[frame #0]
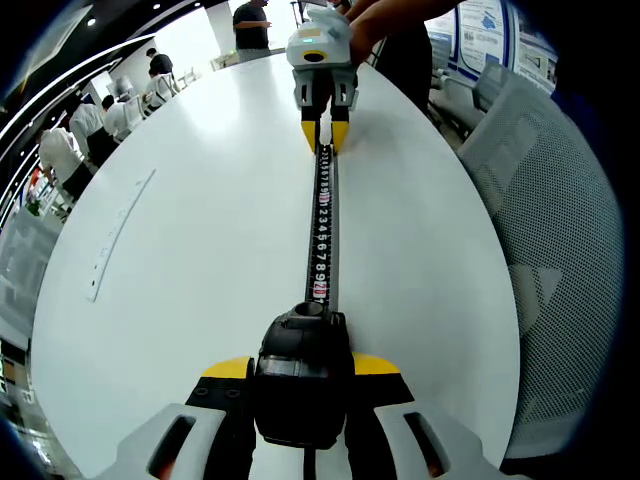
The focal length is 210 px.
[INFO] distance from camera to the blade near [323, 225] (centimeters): 21
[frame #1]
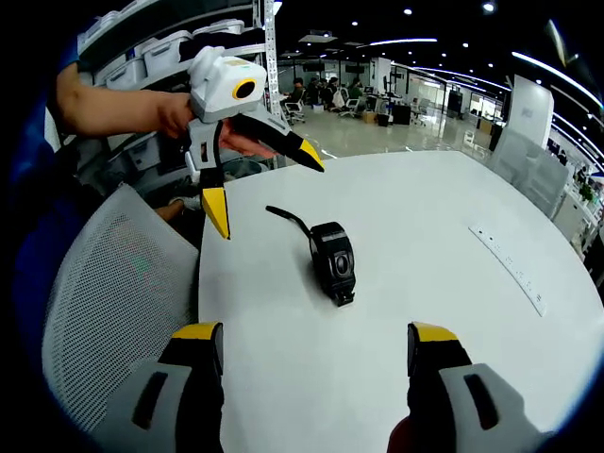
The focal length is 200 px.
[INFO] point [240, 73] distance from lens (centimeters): 14
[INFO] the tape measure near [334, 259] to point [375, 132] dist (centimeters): 398
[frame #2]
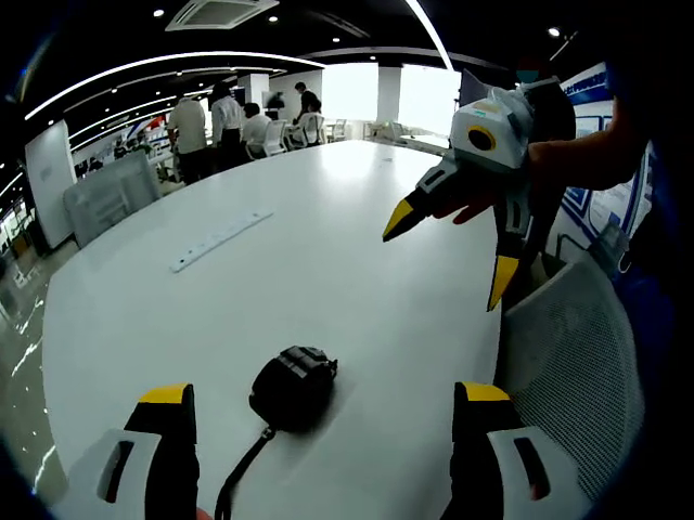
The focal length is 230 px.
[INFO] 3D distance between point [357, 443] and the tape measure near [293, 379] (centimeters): 11
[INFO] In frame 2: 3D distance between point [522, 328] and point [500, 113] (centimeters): 33
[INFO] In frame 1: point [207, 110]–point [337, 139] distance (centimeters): 338
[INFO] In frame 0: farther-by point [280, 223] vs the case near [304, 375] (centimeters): 15
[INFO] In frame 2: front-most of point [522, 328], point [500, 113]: point [500, 113]
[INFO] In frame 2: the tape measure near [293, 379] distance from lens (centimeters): 17
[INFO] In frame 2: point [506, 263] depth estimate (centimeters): 16
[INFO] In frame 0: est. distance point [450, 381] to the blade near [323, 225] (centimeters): 19
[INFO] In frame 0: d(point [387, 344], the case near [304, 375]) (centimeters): 10
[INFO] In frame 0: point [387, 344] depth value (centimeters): 15
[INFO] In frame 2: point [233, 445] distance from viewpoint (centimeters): 18
